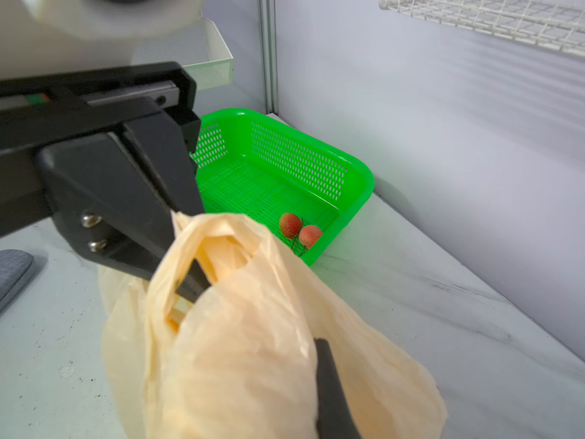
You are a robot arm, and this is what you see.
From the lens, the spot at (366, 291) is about 37 centimeters away.
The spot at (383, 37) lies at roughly 39 centimeters from the camera.
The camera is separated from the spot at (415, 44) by 35 centimeters.
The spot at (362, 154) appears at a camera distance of 52 centimeters.
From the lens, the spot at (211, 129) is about 52 centimeters away.
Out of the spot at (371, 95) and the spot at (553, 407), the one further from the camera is the spot at (371, 95).
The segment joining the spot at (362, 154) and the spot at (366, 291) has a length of 28 centimeters.
